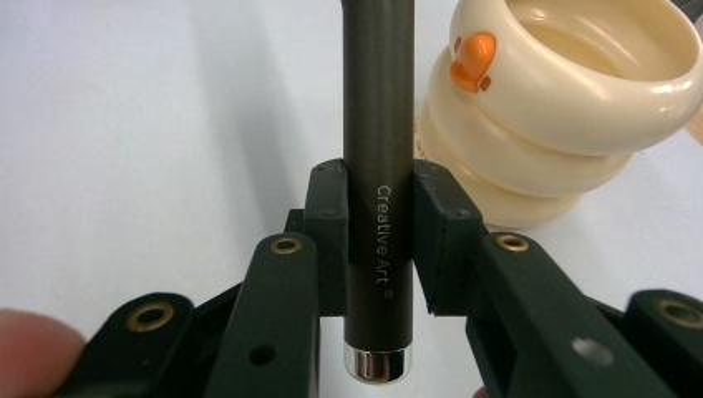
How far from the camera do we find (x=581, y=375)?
45 mm

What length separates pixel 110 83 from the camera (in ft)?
0.720

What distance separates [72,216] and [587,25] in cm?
26.7

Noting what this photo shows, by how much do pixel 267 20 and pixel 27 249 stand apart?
20.6 centimetres

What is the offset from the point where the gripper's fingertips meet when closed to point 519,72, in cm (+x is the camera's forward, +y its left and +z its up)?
(1.2, -5.0, 5.3)

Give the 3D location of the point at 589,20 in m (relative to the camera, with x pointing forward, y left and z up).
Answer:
(0.170, -0.114, 0.085)

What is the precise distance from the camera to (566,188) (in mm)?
159

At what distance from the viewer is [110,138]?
0.201 meters

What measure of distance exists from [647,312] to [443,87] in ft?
0.417

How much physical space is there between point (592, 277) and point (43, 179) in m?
0.293

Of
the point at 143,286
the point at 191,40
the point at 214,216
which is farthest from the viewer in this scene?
the point at 191,40

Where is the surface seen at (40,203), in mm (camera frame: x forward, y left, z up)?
(177, 154, -2)

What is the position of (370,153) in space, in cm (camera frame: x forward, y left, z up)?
(8.2, -0.5, 1.1)

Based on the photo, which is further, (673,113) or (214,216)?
(214,216)

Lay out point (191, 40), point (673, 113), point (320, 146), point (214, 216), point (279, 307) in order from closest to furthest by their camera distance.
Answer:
point (279, 307) → point (673, 113) → point (214, 216) → point (320, 146) → point (191, 40)

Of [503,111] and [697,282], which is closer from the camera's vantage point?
[503,111]

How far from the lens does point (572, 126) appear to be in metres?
0.129

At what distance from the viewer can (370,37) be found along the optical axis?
7.9 centimetres

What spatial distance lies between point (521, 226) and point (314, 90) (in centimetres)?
15.1

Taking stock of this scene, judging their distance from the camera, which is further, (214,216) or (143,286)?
(214,216)

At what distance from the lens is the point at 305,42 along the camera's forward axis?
26.0 cm

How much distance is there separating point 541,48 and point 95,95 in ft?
0.778

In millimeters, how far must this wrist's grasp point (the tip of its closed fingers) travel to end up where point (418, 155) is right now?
94

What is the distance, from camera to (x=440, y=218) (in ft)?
0.241

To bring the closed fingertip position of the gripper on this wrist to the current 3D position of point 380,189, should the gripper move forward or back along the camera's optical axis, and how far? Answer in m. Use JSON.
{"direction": "back", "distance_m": 0.028}

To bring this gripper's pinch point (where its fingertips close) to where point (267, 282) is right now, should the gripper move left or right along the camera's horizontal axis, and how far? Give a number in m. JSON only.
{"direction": "left", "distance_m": 0.023}

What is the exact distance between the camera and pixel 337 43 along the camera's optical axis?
0.263 m
